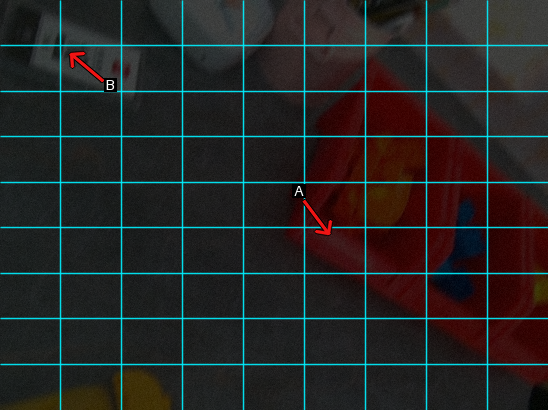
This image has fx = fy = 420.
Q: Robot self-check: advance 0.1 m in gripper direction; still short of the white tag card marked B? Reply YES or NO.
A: YES
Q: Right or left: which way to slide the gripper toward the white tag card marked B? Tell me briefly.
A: Hmm, left.
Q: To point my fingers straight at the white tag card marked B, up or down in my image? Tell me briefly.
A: Up, in the camera frame.
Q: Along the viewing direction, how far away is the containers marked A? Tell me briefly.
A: The camera is 0.342 m from the containers marked A.
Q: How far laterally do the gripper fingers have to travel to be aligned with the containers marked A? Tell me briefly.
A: 0.008 m right, roughly.
